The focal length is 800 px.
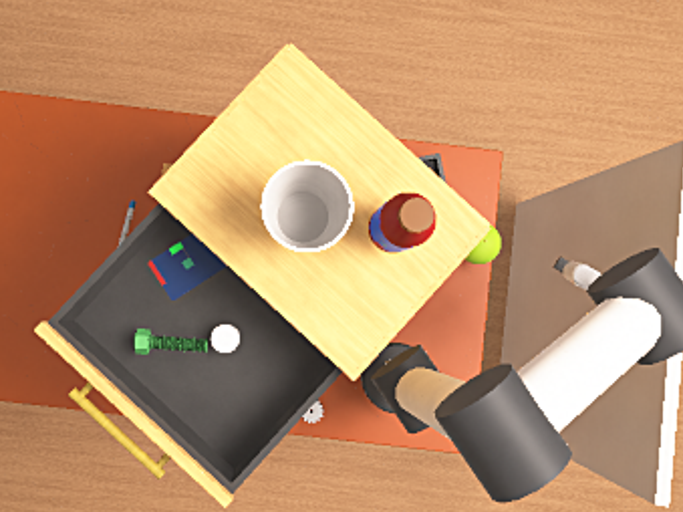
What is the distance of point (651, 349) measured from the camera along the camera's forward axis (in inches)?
34.03

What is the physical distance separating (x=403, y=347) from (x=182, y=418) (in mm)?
499

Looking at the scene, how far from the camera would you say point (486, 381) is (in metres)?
0.761

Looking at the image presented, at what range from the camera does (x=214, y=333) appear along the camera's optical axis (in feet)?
2.929

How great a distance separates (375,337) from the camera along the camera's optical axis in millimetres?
835

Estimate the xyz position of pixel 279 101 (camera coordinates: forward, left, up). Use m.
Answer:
(0.839, 0.066, 0.163)

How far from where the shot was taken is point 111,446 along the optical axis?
1.905 m

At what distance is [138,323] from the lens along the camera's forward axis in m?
0.909

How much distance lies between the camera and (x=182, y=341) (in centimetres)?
89.7

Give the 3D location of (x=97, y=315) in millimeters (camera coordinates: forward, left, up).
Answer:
(905, 282, -69)

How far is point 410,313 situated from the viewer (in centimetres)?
83.9

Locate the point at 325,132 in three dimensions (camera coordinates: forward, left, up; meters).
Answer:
(0.842, 0.018, 0.131)

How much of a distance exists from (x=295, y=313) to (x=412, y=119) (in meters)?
1.273

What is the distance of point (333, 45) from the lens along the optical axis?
6.587ft
